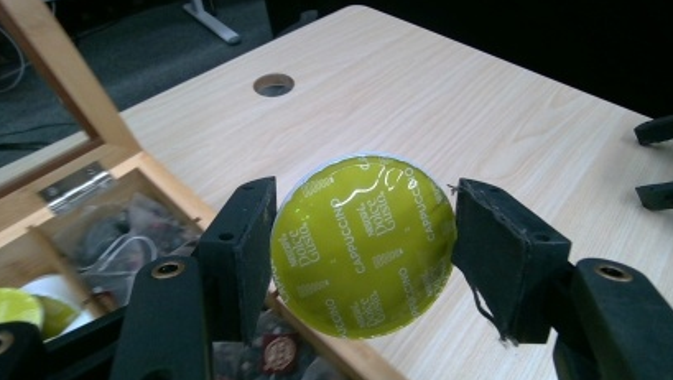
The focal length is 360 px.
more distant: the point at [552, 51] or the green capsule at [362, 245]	the point at [552, 51]
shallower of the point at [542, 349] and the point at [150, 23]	the point at [542, 349]
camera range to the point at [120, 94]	60.2 inches
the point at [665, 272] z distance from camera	11.0 inches
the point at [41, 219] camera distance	8.5 inches
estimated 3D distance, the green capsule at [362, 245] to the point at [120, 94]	69.6 inches
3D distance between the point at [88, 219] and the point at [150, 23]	84.8 inches
